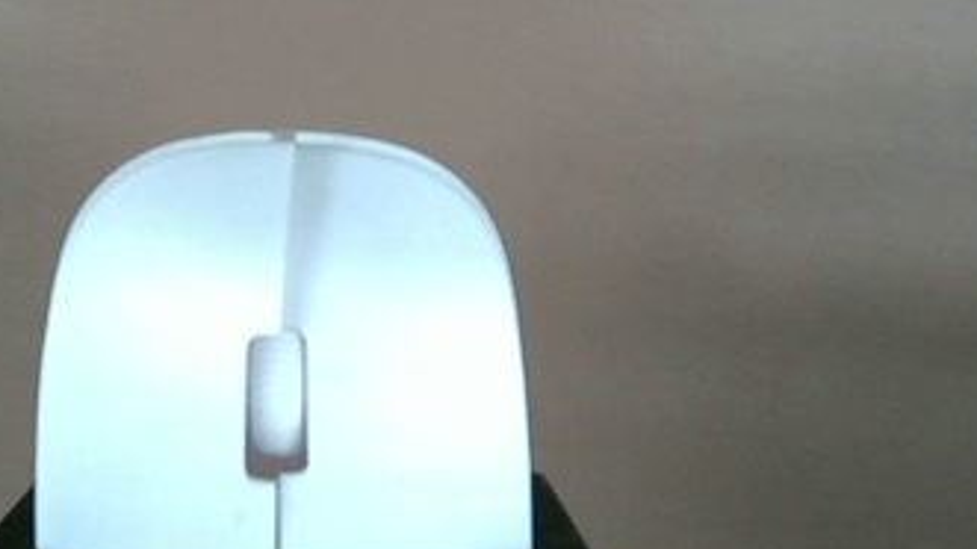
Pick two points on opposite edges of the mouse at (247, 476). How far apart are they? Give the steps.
Actual size ≈ 5.5 cm
Opposite edges: (36, 476), (529, 476)
Size in the image = 529 - 36 = 493 px
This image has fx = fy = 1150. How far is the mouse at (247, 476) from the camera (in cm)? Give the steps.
Distance from the camera = focal length · actual size / size in the image = 1150 · 5.5 / 493 = 12.8 cm
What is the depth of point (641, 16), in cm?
30.2
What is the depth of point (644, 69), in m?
0.30
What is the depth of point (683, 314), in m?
0.31
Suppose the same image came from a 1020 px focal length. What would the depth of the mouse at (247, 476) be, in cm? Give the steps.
Distance from the camera = focal length · actual size / size in the image = 1020 · 5.5 / 493 = 11.4 cm
